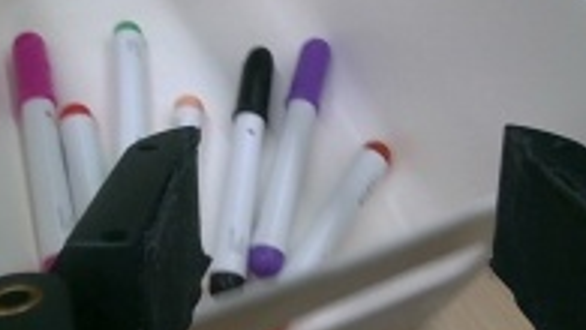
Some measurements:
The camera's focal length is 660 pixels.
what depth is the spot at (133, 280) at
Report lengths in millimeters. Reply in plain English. Seen from the camera, the spot at (133, 280) lies at a depth of 71 millimeters.
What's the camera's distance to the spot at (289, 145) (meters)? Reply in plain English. The range from the camera to the spot at (289, 145) is 0.302 meters.
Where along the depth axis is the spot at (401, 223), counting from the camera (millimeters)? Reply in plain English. The spot at (401, 223) appears at a camera distance of 307 millimeters.
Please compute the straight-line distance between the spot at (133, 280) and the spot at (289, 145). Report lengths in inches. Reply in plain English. A string stretched from the spot at (133, 280) to the spot at (289, 145) would measure 9.2 inches.
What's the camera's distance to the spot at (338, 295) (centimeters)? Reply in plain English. In this image, the depth of the spot at (338, 295) is roughly 15.6 centimeters.
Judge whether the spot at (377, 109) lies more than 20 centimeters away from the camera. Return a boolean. True
